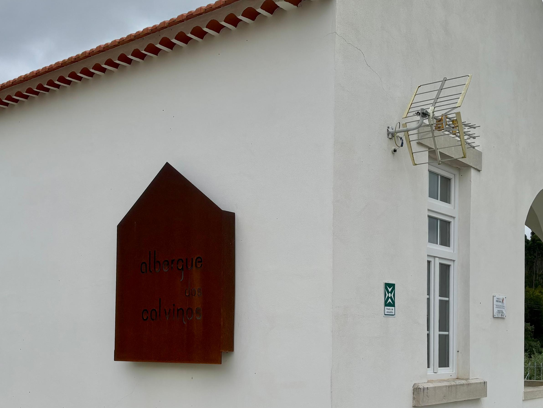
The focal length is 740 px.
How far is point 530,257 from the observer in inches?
1387

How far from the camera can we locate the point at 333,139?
232 inches

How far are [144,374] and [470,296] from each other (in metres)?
3.52

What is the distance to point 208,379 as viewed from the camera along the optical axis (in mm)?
6491

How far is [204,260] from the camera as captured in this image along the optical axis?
6460 mm

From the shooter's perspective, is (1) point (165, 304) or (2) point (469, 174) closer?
(1) point (165, 304)

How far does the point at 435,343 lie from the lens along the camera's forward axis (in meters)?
7.52

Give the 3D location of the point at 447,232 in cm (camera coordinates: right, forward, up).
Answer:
(191, 797, -31)

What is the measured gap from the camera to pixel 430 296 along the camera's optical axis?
7.51 m

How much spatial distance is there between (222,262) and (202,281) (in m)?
0.30

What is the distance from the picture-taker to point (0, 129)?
9189 mm

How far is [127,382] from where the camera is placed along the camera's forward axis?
720 cm

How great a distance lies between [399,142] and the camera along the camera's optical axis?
264 inches

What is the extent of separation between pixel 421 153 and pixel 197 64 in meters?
2.28

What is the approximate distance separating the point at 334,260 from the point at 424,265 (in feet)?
5.32

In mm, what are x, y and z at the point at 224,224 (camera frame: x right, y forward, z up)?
(-404, 6349, -174)

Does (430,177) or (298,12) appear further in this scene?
(430,177)

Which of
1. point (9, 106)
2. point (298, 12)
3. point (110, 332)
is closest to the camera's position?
point (298, 12)

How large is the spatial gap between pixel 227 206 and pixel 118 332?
1.74m

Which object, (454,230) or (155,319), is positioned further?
(454,230)

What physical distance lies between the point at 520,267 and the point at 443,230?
6.39ft

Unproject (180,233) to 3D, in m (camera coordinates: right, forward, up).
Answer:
(-0.83, 6.70, -0.27)

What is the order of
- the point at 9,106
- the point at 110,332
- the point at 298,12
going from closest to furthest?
1. the point at 298,12
2. the point at 110,332
3. the point at 9,106
